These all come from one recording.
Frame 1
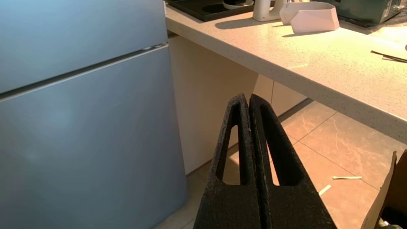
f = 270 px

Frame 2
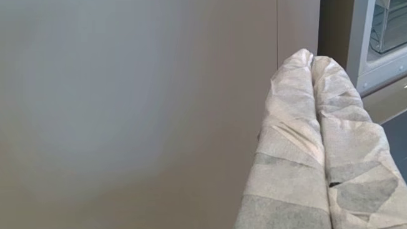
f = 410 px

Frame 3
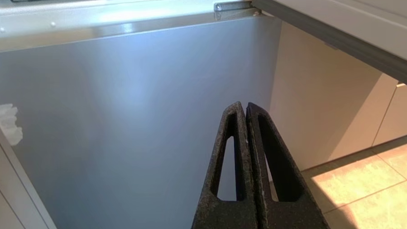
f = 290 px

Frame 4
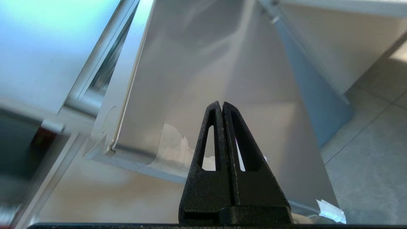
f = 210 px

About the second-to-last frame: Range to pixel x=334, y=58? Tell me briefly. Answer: 92 centimeters from the camera.
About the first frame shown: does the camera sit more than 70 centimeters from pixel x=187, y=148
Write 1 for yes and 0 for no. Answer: 1
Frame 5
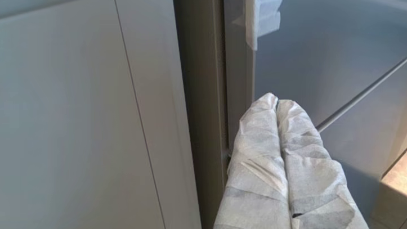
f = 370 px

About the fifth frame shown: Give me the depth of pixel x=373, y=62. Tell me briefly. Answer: Maybe 66 centimeters.
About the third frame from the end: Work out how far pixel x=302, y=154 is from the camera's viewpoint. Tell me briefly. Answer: About 116 centimeters from the camera.
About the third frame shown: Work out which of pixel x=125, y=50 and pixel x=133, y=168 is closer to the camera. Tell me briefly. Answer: Pixel x=125, y=50, by the look of it.
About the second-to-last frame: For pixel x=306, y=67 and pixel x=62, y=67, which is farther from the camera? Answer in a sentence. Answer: Pixel x=306, y=67 is farther.
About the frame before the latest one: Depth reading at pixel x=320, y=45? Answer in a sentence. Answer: Pixel x=320, y=45 sits about 90 centimeters away.
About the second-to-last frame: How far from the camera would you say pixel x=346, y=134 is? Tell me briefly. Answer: Roughly 110 centimeters from the viewpoint.
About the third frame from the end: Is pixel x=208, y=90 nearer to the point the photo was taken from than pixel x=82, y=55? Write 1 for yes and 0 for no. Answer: 0
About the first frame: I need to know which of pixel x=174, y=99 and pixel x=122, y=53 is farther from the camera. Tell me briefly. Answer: Pixel x=174, y=99, by depth.
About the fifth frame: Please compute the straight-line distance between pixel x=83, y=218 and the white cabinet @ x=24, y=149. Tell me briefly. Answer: Estimated: 13 centimeters.
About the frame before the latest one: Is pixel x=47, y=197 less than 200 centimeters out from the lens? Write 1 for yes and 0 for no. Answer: 1
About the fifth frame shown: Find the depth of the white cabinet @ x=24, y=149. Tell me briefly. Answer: 38 centimeters from the camera.
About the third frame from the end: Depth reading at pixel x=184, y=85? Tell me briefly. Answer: Roughly 68 centimeters.
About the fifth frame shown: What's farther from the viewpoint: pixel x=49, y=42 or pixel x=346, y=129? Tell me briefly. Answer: pixel x=346, y=129
